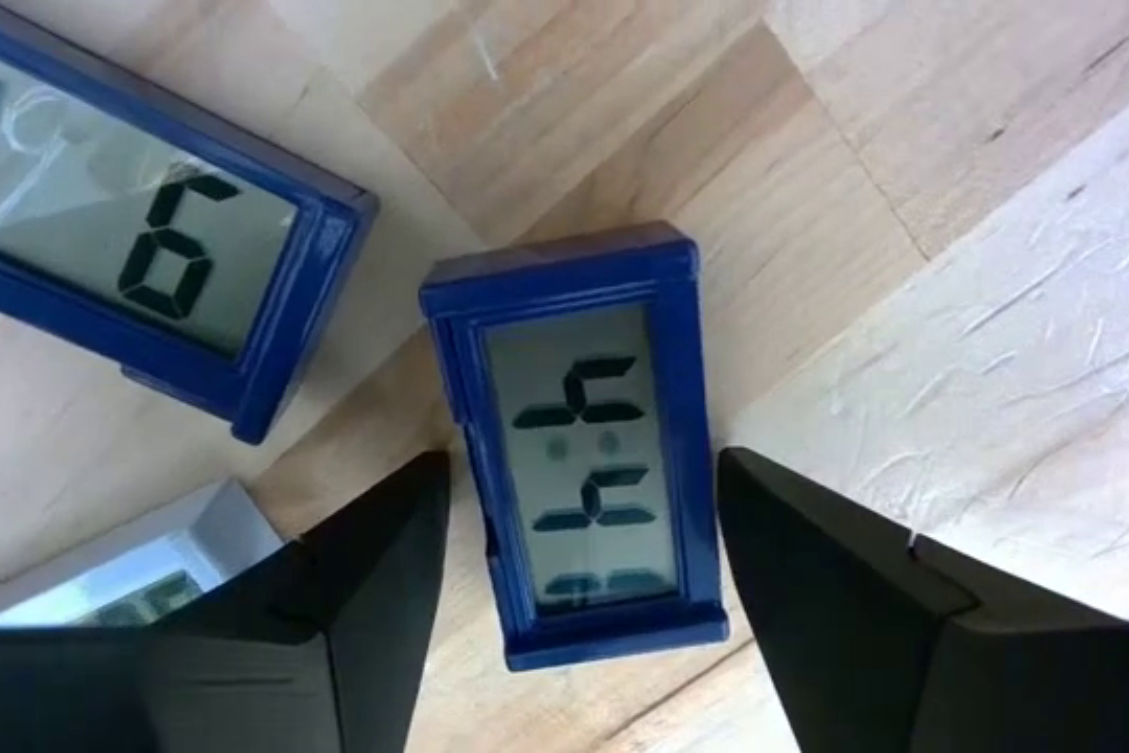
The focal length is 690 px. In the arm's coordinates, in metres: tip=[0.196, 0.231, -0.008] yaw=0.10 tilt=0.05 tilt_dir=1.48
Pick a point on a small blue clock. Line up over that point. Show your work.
Small blue clock: pixel (588, 452)
Going straight down, the gripper lands at: (600, 492)
Error right in the picture: about -0.003 m
Error up in the picture: about 0.011 m
Picture right, in the arm's axes = (cos(yaw), sin(yaw)) = (cos(0.10), sin(0.10)) = (0.995, 0.100)
Picture up, in the arm's axes = (-sin(yaw), cos(yaw)) = (-0.100, 0.995)
Move = error right * picture right + error up * picture up = -0.003 * (0.995, 0.100) + 0.011 * (-0.100, 0.995) = (-0.004, 0.011) m
Goal = tip + move = (0.196, 0.231) + (-0.004, 0.011) = (0.192, 0.242) m
Distance to move = sqrt((-0.004)^2 + 0.011^2) = 0.012 m
Already lined up (within 0.02 m)? 0.012 < 0.02, so yes
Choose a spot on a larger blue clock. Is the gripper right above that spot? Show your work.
Larger blue clock: pixel (99, 199)
Going straight down, the gripper lands at: (600, 492)
Error right in the picture: about -0.065 m
Error up in the picture: about 0.047 m
Picture right, in the arm's axes = (cos(yaw), sin(yaw)) = (cos(0.10), sin(0.10)) = (0.995, 0.100)
Picture up, in the arm's axes = (-sin(yaw), cos(yaw)) = (-0.100, 0.995)
Move = error right * picture right + error up * picture up = -0.065 * (0.995, 0.100) + 0.047 * (-0.100, 0.995) = (-0.069, 0.040) m
Goal = tip + move = (0.196, 0.231) + (-0.069, 0.040) = (0.127, 0.271) m
Distance to move = sqrt((-0.069)^2 + 0.040^2) = 0.080 m
Lined up (within 0.02 m)? 0.080 >= 0.02, so no
